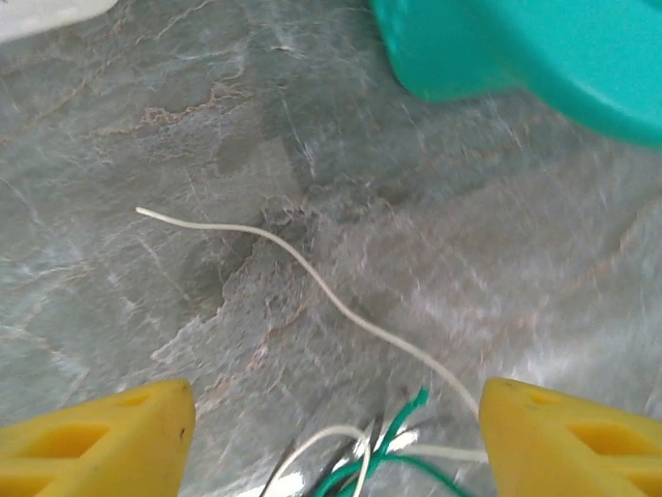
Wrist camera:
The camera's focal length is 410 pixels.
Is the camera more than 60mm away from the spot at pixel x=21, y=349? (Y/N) Y.
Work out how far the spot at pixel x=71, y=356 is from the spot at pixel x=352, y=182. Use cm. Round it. Around 11cm.
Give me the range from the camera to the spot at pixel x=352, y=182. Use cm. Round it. About 14cm.
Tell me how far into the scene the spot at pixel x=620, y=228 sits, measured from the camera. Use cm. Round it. Maybe 16cm.
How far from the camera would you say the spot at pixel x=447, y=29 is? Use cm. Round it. Around 9cm.
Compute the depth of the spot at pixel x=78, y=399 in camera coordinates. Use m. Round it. 0.13m from the camera.
